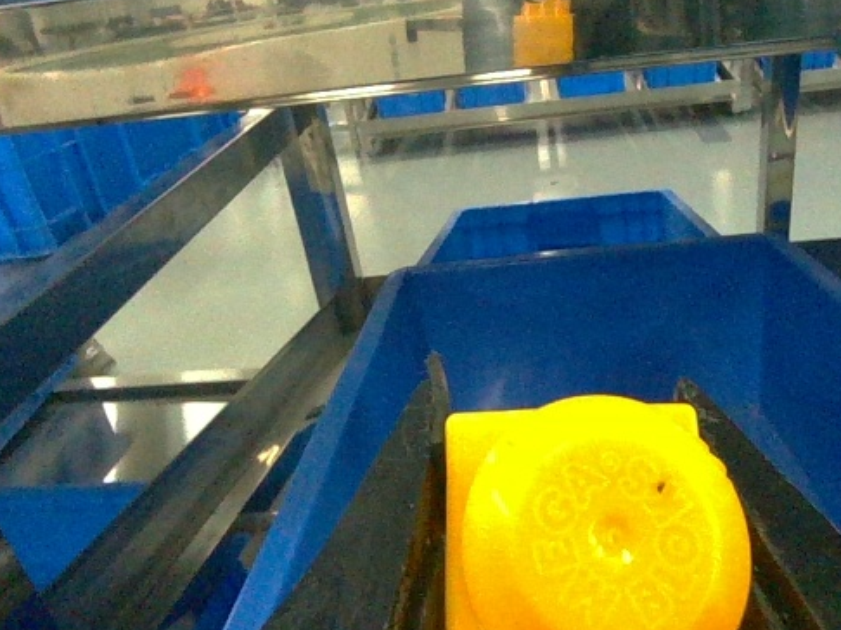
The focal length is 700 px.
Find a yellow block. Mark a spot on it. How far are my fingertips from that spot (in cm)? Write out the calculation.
Where the fingertips would meet: at (554, 411), depth ≈ 10.0 cm
Yellow block: at (599, 535), depth ≈ 6.4 cm
Forward = object depth - fingertip depth = 6.4 - 10.0 = -3.6 cm
Right of the fingertips ≈ 0.1 cm
Down from the fingertips ≈ 0.3 cm
Straight-line distance = sqrt(forward^2 + right^2 + down^2) = sqrt((-3.6)^2 + 0.1^2 + 0.3^2) = 3.6 cm
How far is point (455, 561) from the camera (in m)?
0.074
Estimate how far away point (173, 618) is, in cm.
56.7
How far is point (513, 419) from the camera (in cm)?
8.3
